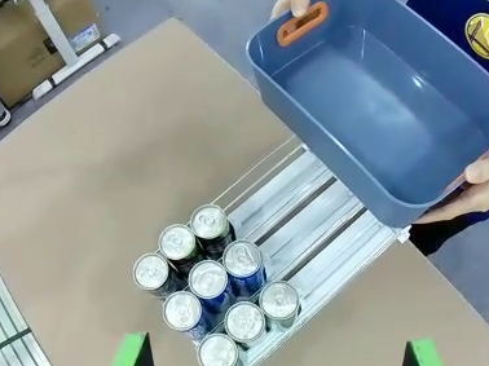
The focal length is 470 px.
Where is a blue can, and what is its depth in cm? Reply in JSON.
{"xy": [242, 255], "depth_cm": 61.5}
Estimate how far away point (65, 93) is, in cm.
89.4
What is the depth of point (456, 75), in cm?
50.1
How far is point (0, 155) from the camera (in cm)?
85.3
